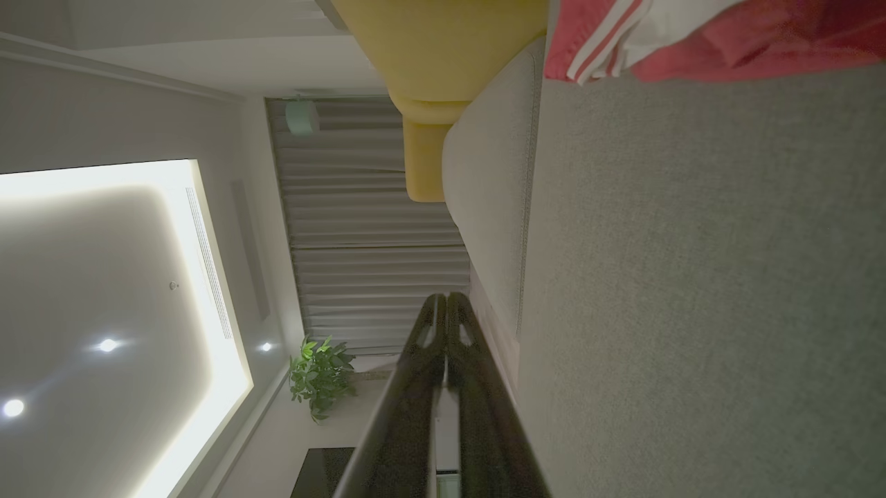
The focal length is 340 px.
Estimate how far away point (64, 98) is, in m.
1.656
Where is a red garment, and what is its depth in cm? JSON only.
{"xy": [770, 39], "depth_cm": 8.4}
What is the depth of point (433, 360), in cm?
7.7
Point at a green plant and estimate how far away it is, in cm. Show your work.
Pixel: (321, 369)
Edge pixels: (320, 346), (324, 418)
Span in pixels = √((324 - 320)² + (418 - 346)²) = 72 px
True span ≈ 70.2 cm
Distance = focal length · true span / span in pixels = 340 · 70.2 / 72 = 331.5 cm
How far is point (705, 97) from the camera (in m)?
0.143
